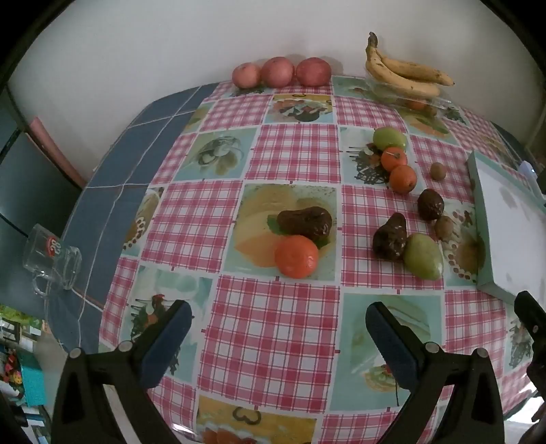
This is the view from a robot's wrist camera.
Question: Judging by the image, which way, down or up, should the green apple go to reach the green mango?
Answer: down

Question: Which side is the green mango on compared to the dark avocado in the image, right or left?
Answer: right

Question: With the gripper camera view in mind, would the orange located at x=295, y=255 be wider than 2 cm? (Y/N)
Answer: Y

